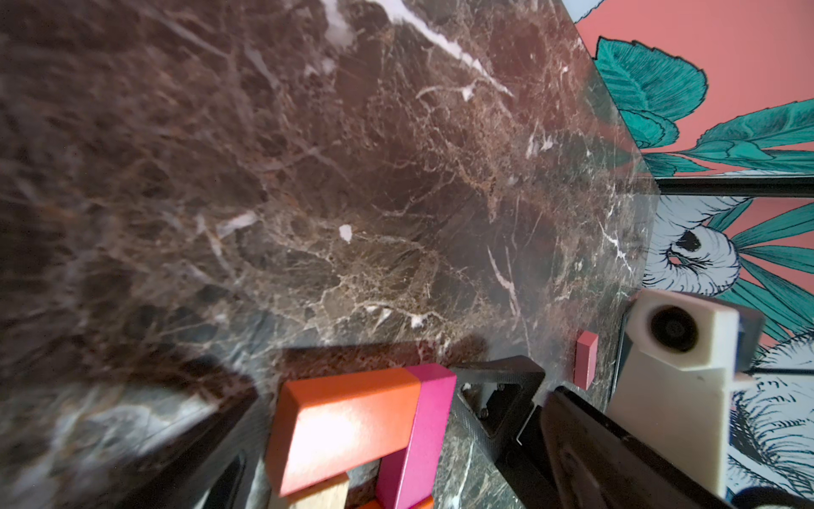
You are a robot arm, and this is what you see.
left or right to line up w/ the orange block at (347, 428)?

left

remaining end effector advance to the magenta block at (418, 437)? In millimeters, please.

approx. 21 millimeters

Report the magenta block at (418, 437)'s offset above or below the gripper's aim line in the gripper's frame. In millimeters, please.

down by 49 millimeters

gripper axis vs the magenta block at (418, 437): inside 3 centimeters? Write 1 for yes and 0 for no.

0

